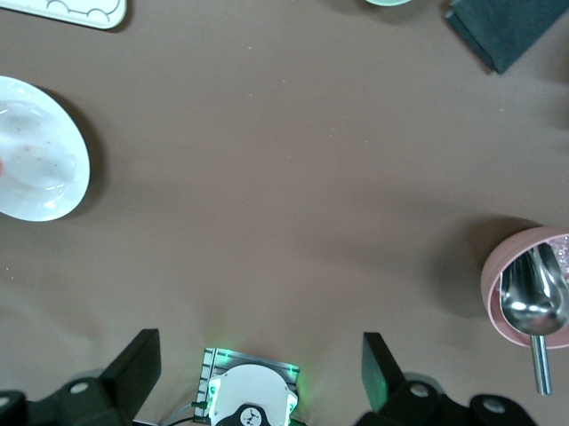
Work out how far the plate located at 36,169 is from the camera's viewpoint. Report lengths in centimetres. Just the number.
56.4
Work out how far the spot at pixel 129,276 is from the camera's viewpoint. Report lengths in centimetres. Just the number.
63.7
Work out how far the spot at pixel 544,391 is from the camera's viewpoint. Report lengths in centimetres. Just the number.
51.4
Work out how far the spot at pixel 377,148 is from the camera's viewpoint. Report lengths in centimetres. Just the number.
52.5
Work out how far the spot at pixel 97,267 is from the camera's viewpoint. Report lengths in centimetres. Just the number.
63.4
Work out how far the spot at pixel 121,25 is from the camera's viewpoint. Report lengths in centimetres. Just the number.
48.2
